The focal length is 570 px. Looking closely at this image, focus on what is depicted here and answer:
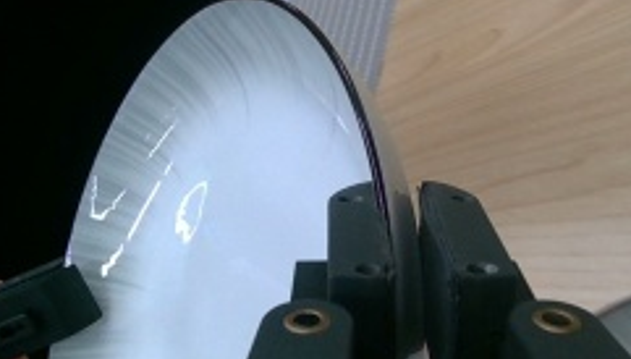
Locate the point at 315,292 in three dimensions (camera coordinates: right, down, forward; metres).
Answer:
(0.000, 0.017, 0.085)

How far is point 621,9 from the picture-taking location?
25.8 centimetres

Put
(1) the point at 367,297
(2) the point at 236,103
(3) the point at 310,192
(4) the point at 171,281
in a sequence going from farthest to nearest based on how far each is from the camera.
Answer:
1. (4) the point at 171,281
2. (2) the point at 236,103
3. (3) the point at 310,192
4. (1) the point at 367,297

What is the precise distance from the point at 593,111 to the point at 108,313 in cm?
21.8

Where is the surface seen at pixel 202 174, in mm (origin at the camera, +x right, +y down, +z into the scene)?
(-40, -2, 207)

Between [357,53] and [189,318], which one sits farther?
[357,53]

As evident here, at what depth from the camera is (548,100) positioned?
26.7cm

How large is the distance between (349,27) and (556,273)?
0.273 m

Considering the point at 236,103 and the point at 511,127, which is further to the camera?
the point at 511,127

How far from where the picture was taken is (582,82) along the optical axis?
257 millimetres

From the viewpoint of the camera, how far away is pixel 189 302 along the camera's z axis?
20.5cm

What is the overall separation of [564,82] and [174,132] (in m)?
0.180

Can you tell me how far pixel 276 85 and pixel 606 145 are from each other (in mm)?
147

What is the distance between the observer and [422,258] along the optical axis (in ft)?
0.301

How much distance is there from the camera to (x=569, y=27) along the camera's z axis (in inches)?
10.88

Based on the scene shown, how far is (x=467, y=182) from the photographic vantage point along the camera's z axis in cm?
28.3

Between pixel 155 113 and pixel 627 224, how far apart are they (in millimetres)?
182

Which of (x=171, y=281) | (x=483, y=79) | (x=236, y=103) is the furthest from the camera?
(x=483, y=79)

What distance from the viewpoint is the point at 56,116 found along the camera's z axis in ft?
3.676

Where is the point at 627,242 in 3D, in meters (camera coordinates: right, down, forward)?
(0.119, 0.024, 0.209)

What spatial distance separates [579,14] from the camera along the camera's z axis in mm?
276

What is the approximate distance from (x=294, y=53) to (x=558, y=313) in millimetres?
116
